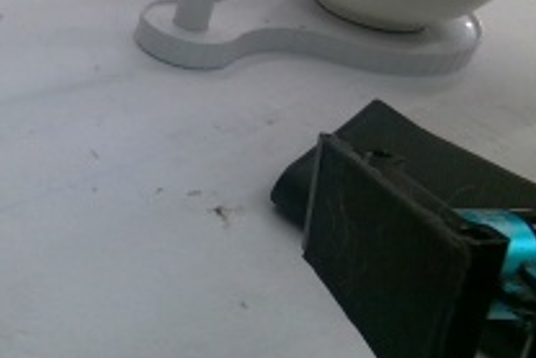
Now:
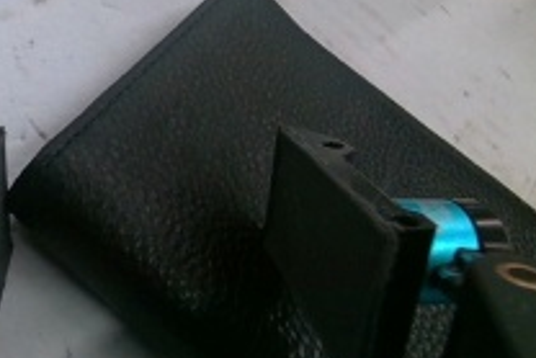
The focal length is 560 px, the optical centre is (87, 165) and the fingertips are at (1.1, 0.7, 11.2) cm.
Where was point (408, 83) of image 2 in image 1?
[517, 162]
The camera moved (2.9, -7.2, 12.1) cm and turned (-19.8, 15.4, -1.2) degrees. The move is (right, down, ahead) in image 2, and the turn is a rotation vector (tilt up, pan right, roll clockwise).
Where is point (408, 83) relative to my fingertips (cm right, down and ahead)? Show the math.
Same point in image 1: (517, 162)
Lens distortion: small
Corrected for the turn = (517, 162) rotated by (19.8, -15.4, 1.2) degrees = (332, -18)
Parallax in y = -18 - 83 = -101 px
Pixels from centre = -18 - 165 = -183 px
Depth = (focal length * move down - pixels from centre * move ahead) / parallax = (560 * (-7.2) - (-183) * 12.1) / (-101) = (-4032 - (-2214.3)) / (-101) = -1817.7 / (-101) = 18.0 cm
Right of the camera = (x - centre x) * depth / focal length = (408 - 87) * 18.0 / 560 = 10.3 cm
Down from the camera = (y - centre y) * depth / focal length = (83 - 165) * 18.0 / 560 = -2.6 cm
From the fingertips = (right, down, depth) - fingertips = (10.3, -2.6, 18.0) - (1.1, 0.7, 11.2) = (9.2, -3.3, 6.8) cm
If I closed now, would that point be between the fingertips? no
